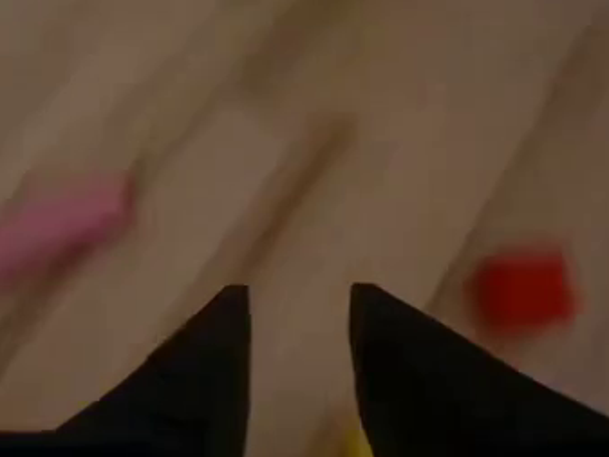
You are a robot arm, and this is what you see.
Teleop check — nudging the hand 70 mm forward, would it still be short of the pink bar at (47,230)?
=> Yes.
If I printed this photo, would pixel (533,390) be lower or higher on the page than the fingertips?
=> Lower.
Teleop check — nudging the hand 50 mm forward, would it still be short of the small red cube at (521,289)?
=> Yes.
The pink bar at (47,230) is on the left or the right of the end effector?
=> left
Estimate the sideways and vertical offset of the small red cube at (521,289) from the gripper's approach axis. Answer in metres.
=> 0.099 right, 0.054 down
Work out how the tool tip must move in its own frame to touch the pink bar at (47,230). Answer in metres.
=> 0.098 left, 0.040 down, 0.141 forward
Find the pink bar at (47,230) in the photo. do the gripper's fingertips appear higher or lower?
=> Lower.
